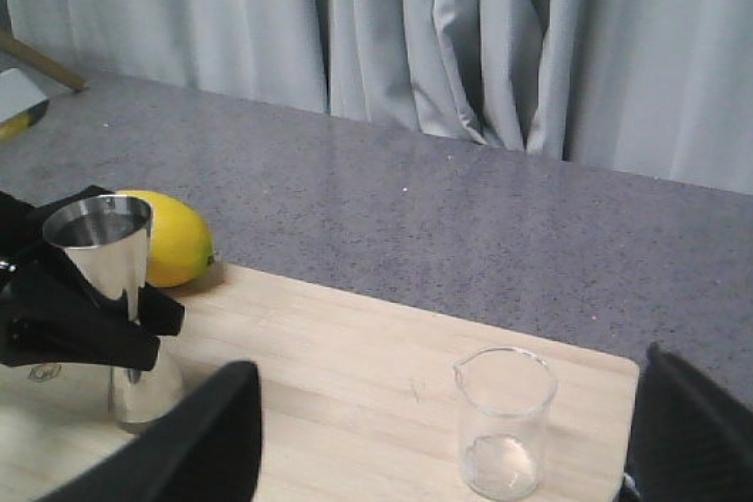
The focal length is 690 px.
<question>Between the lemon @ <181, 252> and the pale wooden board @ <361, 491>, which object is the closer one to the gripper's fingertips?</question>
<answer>pale wooden board</answer>
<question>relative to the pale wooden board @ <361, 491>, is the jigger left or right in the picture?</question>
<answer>left</answer>
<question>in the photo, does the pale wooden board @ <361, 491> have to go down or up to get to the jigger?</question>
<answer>up</answer>
